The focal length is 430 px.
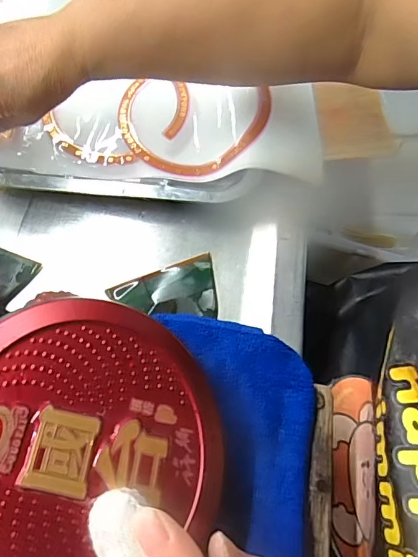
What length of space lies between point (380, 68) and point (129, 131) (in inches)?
8.10

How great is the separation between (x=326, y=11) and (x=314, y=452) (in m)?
0.267

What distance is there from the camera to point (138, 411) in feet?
0.656

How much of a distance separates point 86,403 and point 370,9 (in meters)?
0.281

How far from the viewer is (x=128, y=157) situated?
0.370 metres

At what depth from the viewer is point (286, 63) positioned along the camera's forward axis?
0.981 feet

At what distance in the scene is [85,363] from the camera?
0.195m

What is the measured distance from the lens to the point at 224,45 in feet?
0.934

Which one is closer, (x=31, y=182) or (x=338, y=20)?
(x=338, y=20)

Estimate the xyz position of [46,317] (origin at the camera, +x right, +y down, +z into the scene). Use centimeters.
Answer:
(-7.7, 1.7, 19.4)

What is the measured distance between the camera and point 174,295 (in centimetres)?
32.9

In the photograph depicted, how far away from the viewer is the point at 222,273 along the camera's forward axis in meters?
0.350

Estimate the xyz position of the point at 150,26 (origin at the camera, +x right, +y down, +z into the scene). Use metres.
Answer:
(-0.041, -0.170, 0.269)

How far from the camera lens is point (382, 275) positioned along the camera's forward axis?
0.452 m

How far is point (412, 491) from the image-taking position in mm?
224

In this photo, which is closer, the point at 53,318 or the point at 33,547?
the point at 33,547

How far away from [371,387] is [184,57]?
265mm

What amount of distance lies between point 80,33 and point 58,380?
223 mm

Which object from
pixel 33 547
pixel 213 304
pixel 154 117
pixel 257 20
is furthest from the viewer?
pixel 154 117

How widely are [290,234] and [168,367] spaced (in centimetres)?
18.4

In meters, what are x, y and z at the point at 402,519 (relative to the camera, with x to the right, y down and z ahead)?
(0.084, 0.107, 0.224)

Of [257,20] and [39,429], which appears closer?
[39,429]

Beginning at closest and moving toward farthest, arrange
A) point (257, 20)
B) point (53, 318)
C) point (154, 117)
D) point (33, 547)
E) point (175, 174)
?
1. point (33, 547)
2. point (53, 318)
3. point (257, 20)
4. point (175, 174)
5. point (154, 117)
